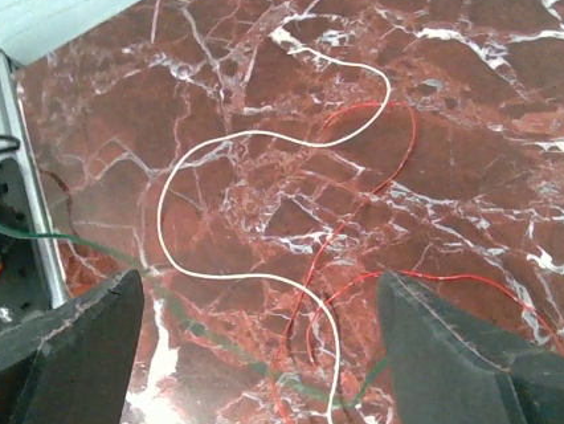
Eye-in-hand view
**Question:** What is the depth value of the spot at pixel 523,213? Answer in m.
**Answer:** About 0.372 metres.

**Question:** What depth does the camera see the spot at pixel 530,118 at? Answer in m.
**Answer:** 0.410 metres.

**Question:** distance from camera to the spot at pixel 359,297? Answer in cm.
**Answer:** Maybe 37.0 centimetres.

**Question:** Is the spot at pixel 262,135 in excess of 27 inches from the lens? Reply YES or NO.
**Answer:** NO

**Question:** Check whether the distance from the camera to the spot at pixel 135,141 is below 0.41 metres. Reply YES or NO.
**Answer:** NO

